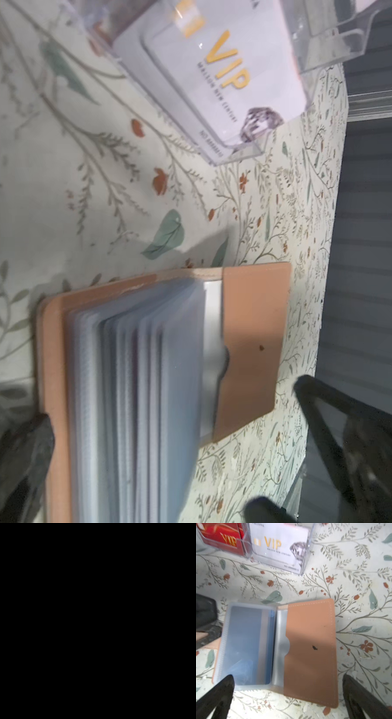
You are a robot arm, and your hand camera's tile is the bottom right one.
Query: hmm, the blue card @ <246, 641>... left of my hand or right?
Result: left
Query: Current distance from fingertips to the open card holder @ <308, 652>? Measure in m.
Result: 0.040
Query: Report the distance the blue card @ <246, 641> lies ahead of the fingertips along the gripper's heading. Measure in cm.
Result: 4.4
